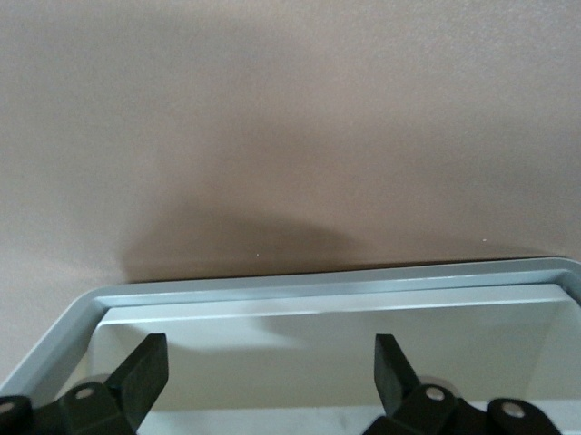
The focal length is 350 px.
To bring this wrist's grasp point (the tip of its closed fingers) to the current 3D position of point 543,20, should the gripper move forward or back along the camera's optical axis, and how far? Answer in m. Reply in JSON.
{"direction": "back", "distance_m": 0.025}

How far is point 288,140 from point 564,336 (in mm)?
169

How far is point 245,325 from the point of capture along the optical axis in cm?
18.8

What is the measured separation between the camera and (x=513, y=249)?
191 millimetres

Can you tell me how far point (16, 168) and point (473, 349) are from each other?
26.3 centimetres

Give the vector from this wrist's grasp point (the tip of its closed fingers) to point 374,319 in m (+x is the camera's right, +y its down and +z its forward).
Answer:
(0.052, -0.012, 0.016)

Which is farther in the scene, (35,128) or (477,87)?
(35,128)

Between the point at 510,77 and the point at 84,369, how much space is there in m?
0.247

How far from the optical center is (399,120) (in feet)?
0.531

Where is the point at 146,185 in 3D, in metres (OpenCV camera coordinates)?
(-0.078, -0.019, 0.187)

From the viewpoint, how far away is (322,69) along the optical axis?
0.504ft

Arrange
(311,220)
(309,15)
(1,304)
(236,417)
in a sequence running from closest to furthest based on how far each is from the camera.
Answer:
(309,15), (311,220), (236,417), (1,304)

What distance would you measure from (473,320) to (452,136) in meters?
0.093

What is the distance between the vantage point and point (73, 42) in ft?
0.508

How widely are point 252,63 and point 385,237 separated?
111 millimetres

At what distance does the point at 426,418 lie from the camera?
9.3cm

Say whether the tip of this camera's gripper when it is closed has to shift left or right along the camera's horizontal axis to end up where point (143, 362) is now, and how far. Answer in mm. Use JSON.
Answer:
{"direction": "left", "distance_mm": 44}

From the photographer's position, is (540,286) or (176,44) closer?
(176,44)

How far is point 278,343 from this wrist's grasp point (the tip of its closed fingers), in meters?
0.028

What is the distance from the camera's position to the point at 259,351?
196 millimetres

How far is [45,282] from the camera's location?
226 millimetres

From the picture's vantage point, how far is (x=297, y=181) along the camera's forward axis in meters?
0.180

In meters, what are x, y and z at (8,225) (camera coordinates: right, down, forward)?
(-0.168, 0.002, 0.206)

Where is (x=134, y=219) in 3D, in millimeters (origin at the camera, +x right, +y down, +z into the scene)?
(-89, -1, 198)

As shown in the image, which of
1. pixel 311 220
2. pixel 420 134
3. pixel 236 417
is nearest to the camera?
pixel 420 134

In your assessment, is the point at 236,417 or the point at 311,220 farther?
the point at 236,417

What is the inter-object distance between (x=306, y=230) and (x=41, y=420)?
0.133 meters
